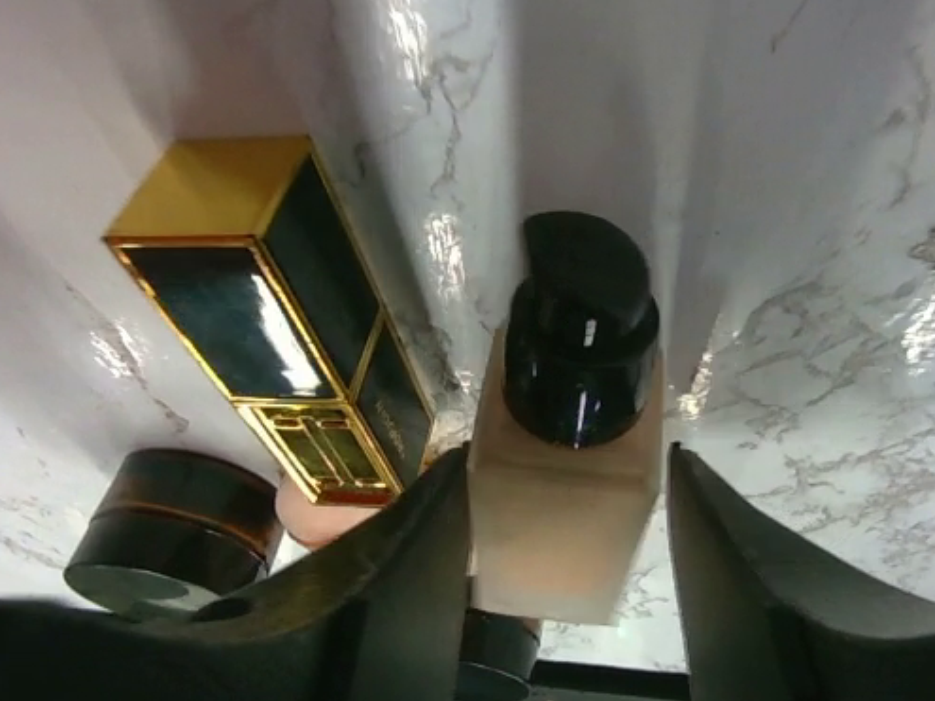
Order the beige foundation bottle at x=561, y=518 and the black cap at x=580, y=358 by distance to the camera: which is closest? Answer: The black cap.
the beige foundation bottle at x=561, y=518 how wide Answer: 3.0 cm.
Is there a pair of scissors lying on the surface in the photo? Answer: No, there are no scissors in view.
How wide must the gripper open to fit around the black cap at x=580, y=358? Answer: 2.2 cm.
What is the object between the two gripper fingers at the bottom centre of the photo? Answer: It is a beige bottle with a black pump top.
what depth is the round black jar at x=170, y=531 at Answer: 17.5 cm.
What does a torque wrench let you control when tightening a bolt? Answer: It lets you control how much turning force is applied to the bolt.
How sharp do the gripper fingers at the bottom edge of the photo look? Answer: Blurry and out of focus.
